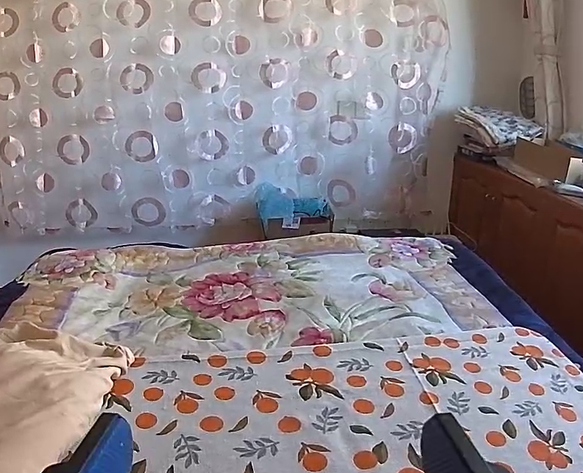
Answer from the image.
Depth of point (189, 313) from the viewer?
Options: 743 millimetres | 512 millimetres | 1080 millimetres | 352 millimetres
1080 millimetres
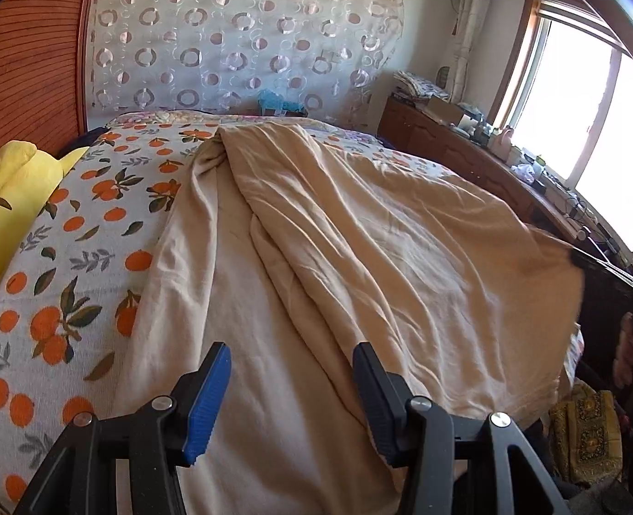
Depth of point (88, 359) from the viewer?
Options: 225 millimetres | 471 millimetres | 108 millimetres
108 millimetres
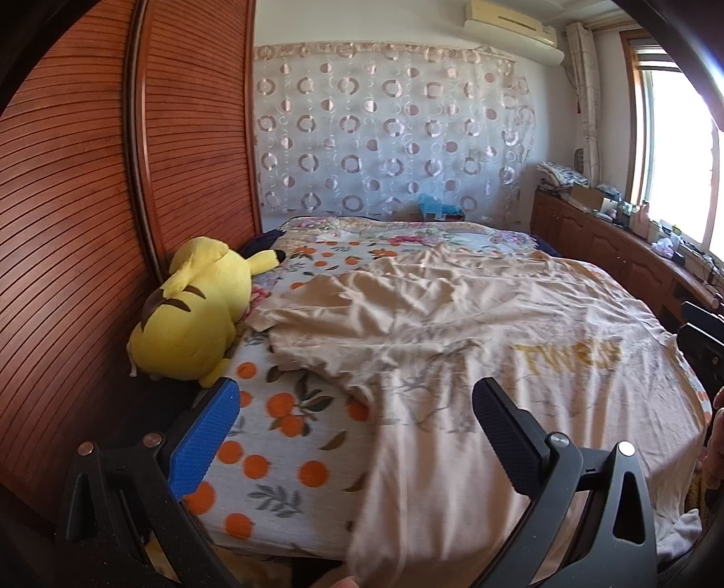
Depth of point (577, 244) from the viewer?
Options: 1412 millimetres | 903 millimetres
1412 millimetres
